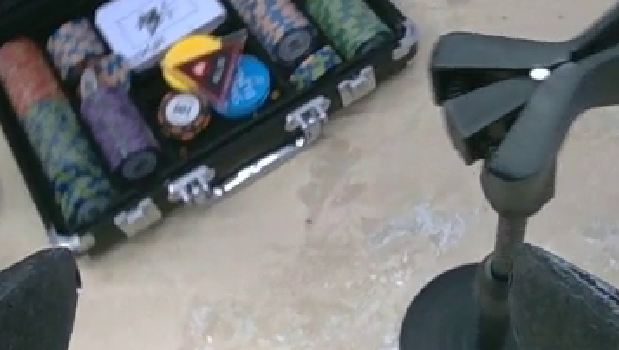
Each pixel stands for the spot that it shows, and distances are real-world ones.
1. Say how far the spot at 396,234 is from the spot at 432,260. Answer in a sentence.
My estimate is 31 mm.
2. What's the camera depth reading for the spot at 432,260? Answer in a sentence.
It's about 506 mm away.
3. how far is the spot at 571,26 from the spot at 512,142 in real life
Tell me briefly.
About 412 mm, straight-line.
